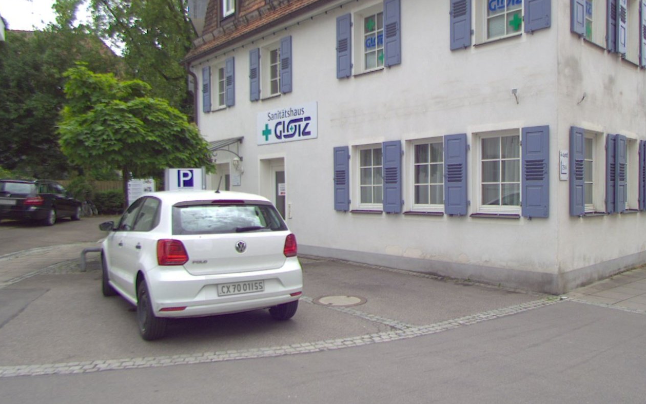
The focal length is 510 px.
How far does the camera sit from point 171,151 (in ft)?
31.9

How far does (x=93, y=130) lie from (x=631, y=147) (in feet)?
32.6

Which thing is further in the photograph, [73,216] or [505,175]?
[73,216]

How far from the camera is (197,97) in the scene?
16.1 meters

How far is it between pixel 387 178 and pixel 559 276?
12.1ft

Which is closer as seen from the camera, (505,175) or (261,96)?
(505,175)

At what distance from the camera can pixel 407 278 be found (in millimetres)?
8444

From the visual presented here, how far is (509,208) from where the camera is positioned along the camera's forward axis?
8.00 m

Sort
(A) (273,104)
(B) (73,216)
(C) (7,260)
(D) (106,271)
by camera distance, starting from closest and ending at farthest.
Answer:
(D) (106,271) < (C) (7,260) < (A) (273,104) < (B) (73,216)

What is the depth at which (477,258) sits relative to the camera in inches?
328

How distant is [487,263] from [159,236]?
529cm

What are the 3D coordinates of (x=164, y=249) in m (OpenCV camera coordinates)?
(-1.50, 0.44, 5.08)

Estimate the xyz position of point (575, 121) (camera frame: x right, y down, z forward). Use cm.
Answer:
(388, -119, 749)

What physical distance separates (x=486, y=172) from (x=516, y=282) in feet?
6.33

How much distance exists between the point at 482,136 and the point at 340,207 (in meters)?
3.64

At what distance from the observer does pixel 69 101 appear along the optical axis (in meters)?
9.93

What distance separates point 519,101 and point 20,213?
1578cm

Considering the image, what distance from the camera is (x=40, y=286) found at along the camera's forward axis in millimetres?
7892

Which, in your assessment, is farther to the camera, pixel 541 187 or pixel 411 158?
pixel 411 158

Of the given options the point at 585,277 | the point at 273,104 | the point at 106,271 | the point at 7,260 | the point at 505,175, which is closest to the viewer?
the point at 106,271

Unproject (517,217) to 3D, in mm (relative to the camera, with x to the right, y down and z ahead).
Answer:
(3061, 232, 7738)

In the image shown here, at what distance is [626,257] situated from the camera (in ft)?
29.3

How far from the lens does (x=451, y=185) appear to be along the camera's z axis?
858cm
